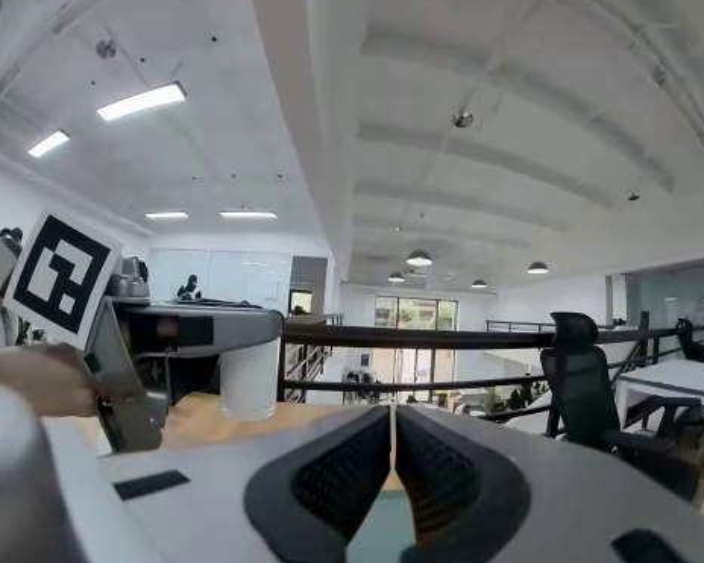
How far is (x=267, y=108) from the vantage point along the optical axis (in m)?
2.873

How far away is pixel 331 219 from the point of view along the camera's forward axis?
283.8 cm

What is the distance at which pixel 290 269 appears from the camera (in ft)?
18.847

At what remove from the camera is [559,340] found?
757 millimetres

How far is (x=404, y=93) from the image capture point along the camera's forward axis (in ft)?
7.956

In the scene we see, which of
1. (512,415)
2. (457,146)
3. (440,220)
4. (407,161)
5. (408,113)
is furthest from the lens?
(440,220)

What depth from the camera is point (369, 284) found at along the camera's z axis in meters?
7.647

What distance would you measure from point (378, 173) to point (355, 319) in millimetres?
4782

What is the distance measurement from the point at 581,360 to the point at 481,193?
179.73 inches

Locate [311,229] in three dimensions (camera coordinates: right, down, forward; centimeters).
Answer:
(-102.4, -129.6, 579.1)

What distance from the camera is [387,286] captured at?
7.622 meters

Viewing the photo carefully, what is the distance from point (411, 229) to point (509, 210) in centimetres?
273.7

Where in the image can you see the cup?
[249,377]

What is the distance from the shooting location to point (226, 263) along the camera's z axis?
5.735 metres

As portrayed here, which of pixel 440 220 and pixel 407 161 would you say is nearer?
pixel 407 161

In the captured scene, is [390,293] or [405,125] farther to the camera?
[390,293]

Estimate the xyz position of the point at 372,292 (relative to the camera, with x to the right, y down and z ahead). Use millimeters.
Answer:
(676, 353, 7611)

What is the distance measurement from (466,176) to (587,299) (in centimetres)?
435.0
